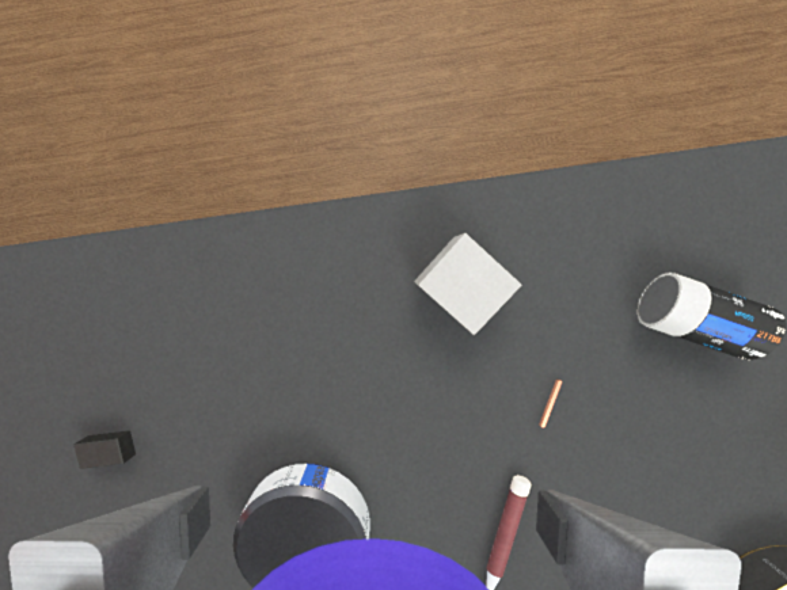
Query: What move in the plane normal to the approach direction makes the tool tip face the block seen at (467, 282) head-on?
a. 50 millimeters to the right; 68 millimeters down
b. 50 millimeters to the left; 68 millimeters down
c. 50 millimeters to the right; 68 millimeters up
d. 50 millimeters to the left; 68 millimeters up
Result: c
Query: Need to know: does aligning with the battery require a leftward move of the jaws?
a. No
b. Yes
Result: a
Query: lateral offset of the can seen at (296, 518) from the gripper fingers?
a. 47 millimeters to the left
b. 47 millimeters to the right
Result: a
Query: Compute the x-y correction (end-effector frame, no approach) needed to point the gripper at the marker.
a. 88 millimeters to the left; 95 millimeters down
b. 88 millimeters to the right; 95 millimeters up
c. 88 millimeters to the right; 95 millimeters down
d. 88 millimeters to the left; 95 millimeters up
Result: c
Query: which direction should the robot hand go, and how much, to face pixel (441, 213) straight on
a. 42 millimeters to the left; 110 millimeters up
b. 42 millimeters to the right; 110 millimeters up
c. 42 millimeters to the left; 110 millimeters down
d. 42 millimeters to the right; 110 millimeters down
Result: b
Query: In the robot's wrist image, does the tool tip move up or down to aim at the can seen at (296, 518)?
a. down
b. up
Result: a
Query: To point the jaws dead-on at pixel (780, 360), how much should they move horizontally and vertically in the tool frame?
a. 255 millimeters to the right; 19 millimeters up
b. 255 millimeters to the left; 19 millimeters up
Result: a
Query: gripper pushed 60 millimeters where it points... still short of the battery?
a. Yes
b. No
Result: a
